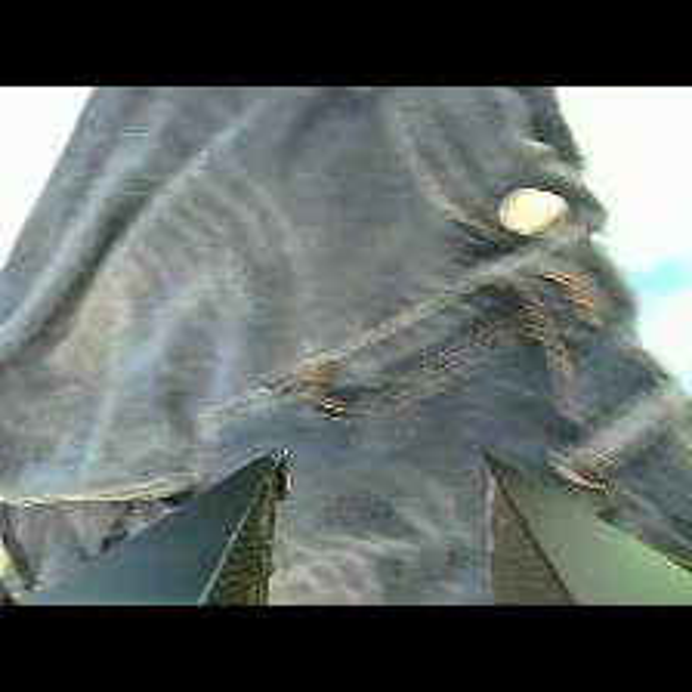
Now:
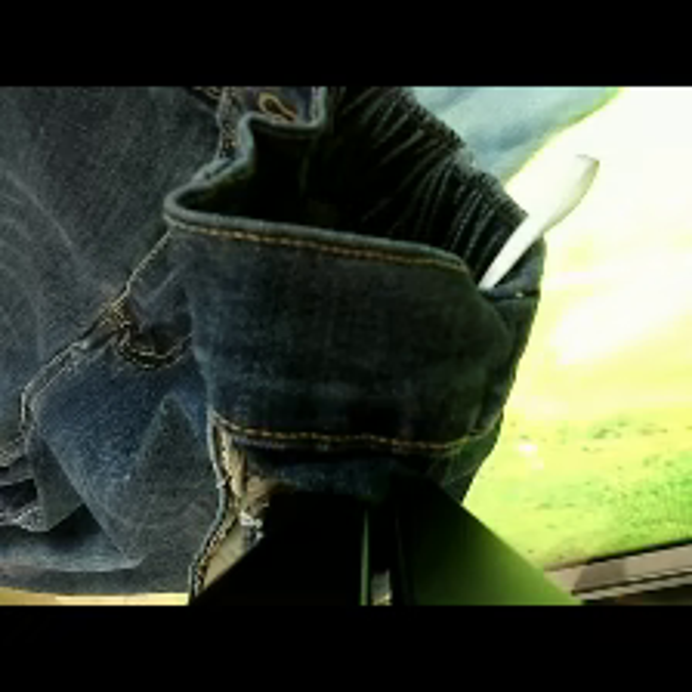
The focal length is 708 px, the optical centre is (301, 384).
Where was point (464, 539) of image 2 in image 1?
on the gripper
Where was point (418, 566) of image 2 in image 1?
on the gripper
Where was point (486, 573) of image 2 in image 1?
on the gripper
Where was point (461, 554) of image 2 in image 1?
on the gripper
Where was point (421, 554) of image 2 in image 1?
on the gripper
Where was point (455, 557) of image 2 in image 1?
on the gripper
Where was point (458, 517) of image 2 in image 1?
on the gripper
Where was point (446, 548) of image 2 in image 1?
on the gripper
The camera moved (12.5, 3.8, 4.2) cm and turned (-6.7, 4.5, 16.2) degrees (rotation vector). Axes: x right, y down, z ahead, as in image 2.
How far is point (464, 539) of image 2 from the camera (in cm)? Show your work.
In image 1: it moves with the camera, so can't triangulate
Depth by eye ≈ 11.9 cm
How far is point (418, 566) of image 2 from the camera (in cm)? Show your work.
In image 1: it moves with the camera, so can't triangulate
Depth by eye ≈ 11.4 cm
